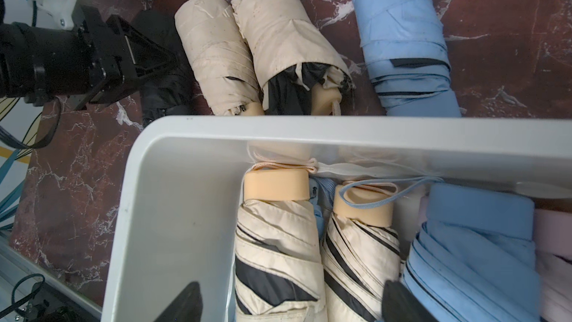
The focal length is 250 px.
Query: To shift the view from the pink umbrella at (567, 279) toward the boxed blue umbrella at (474, 260), should the camera pan right or left?
Result: Left.
Query: If the boxed blue umbrella at (474, 260) is struck on the side facing away from the pink umbrella at (567, 279), which way does it get knocked from the camera's view, right or left?
Result: Right.
